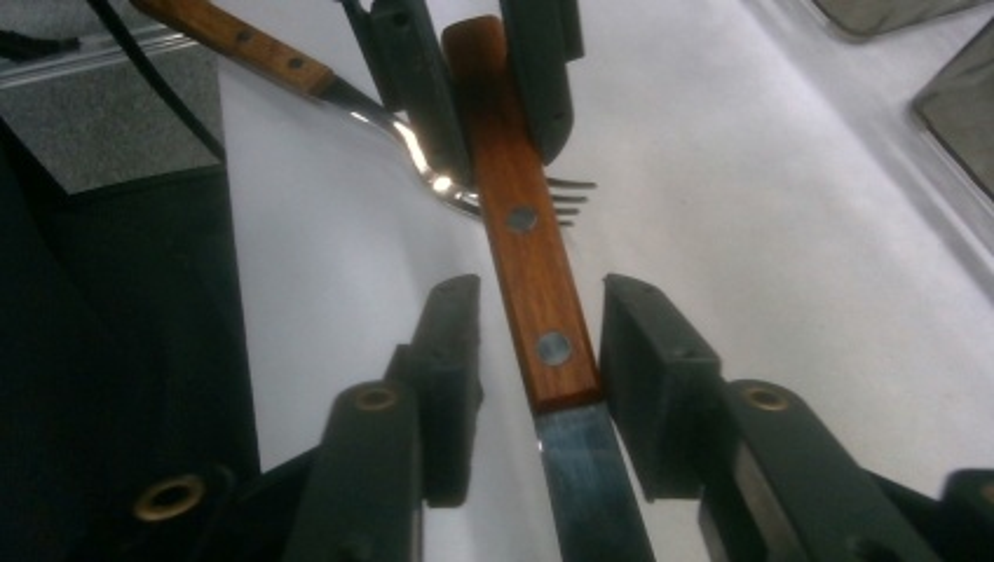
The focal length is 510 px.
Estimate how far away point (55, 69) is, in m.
1.03
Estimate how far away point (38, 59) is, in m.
1.03
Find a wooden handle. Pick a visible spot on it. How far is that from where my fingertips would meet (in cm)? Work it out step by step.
Where the fingertips would meet: pixel (536, 311), depth ≈ 11.2 cm
Wooden handle: pixel (549, 336), depth ≈ 9.0 cm
Ahead = object depth - fingertip depth = 9.0 - 11.2 = -2.2 cm
Right of the fingertips ≈ 0.1 cm
Down from the fingertips ≈ 0.3 cm
Total distance = √(ahead² + right² + down²) = √((-2.2)² + 0.1² + 0.3²) = 2.2 cm
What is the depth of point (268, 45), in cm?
18.4
